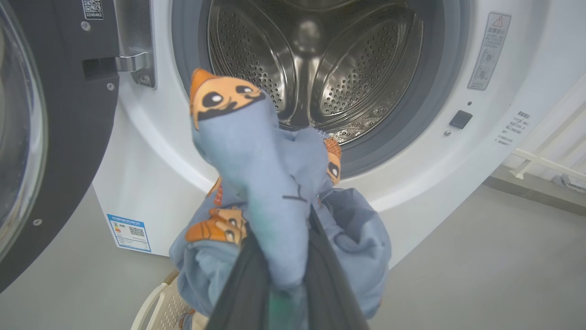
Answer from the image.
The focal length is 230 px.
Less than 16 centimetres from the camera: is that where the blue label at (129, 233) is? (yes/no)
No
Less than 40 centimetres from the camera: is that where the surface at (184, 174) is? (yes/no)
Yes
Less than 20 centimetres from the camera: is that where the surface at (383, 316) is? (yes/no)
No
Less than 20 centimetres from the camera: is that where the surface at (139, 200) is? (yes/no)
No
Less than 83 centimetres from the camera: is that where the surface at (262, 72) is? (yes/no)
Yes
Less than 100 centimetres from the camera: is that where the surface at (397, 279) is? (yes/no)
Yes
